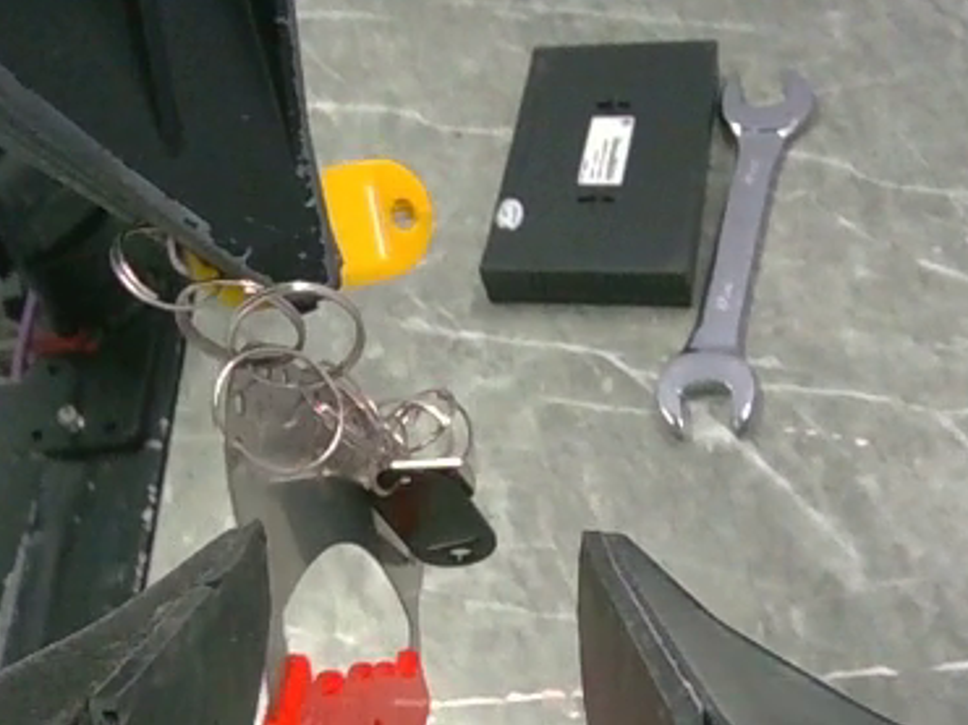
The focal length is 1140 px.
The way the silver wrench at column 705, row 370 must go, vertically in the frame, to land at the black box at column 605, row 174 is up.
The direction the silver wrench at column 705, row 370 must move sideways to be horizontally centred in the image is left.
